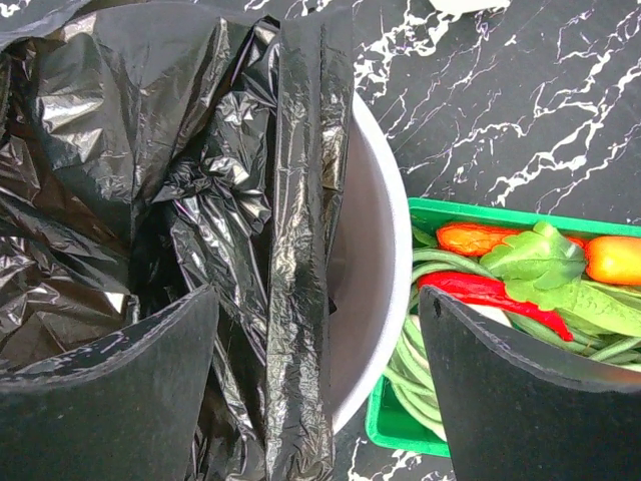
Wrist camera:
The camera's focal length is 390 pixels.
[request] Which side of the frame should the arm head for if it wants to avoid the carrot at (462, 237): left or right?
[reply] Left.
[request] If the leaf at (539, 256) switched sides relative to the gripper, would it end up on the camera's left?
[reply] Yes.
